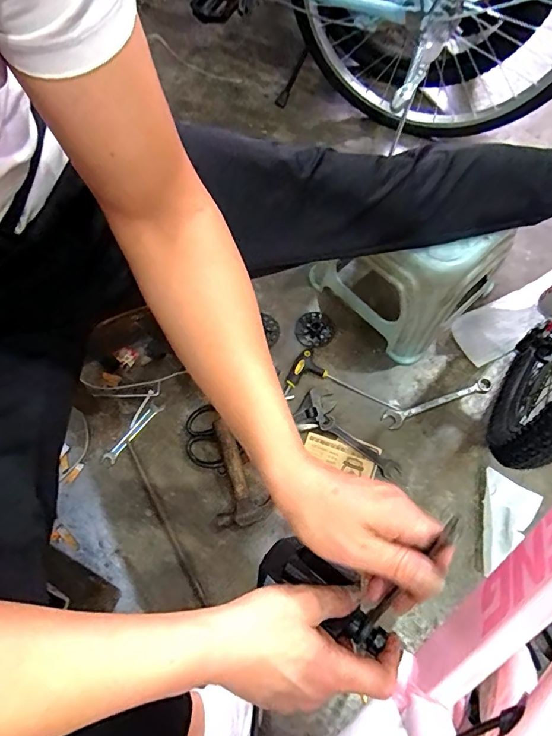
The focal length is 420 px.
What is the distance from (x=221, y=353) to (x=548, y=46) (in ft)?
2.988

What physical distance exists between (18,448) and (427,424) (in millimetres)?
630

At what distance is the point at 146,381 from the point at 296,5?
79.8 cm

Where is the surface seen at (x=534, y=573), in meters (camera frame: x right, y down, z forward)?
(0.192, 0.152, 0.314)

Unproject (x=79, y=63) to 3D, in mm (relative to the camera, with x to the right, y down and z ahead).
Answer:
(-104, -162, 225)

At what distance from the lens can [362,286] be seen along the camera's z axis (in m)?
0.932

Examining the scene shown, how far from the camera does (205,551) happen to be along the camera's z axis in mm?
684

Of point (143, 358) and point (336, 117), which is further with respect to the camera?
point (336, 117)

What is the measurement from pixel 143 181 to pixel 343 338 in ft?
1.883

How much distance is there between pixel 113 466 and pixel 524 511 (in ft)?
2.295

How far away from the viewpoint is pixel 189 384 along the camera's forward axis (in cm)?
79.1

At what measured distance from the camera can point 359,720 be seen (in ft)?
1.368

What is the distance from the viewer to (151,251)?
0.335m

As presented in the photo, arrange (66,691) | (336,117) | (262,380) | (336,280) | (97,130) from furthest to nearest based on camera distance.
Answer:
(336,117)
(336,280)
(262,380)
(97,130)
(66,691)

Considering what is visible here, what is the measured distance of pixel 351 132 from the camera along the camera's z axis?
103.0cm

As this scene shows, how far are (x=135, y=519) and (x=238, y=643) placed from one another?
488mm

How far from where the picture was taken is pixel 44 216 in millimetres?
356

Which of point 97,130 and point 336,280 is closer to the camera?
point 97,130

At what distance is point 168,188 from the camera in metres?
0.308

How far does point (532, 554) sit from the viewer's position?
1.066 ft

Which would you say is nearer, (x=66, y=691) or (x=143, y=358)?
(x=66, y=691)

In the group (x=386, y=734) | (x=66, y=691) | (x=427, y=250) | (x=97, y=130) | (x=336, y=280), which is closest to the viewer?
(x=66, y=691)

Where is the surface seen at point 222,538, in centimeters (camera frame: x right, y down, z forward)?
(-8.7, 28.0, 69.6)
